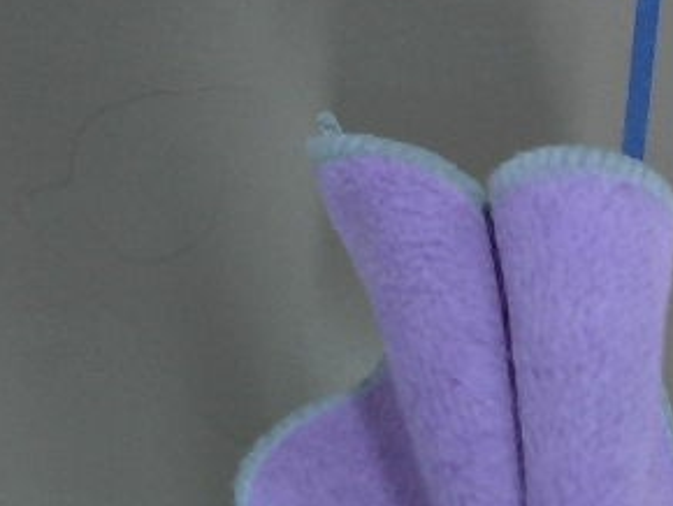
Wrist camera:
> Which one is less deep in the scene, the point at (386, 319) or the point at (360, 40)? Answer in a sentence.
Depth-wise, of the point at (386, 319) and the point at (360, 40), the nearer is the point at (386, 319).
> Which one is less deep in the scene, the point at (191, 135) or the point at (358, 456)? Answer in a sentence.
Depth-wise, of the point at (191, 135) and the point at (358, 456), the nearer is the point at (358, 456).
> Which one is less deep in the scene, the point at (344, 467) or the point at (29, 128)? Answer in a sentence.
Depth-wise, of the point at (344, 467) and the point at (29, 128), the nearer is the point at (344, 467).
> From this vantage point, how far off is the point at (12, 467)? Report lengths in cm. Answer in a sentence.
From the viewpoint of this photo, the point at (12, 467) is 46.7 cm away.
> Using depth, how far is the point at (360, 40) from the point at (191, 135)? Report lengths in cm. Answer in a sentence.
The distance from the point at (360, 40) to the point at (191, 135) is 7.8 cm.
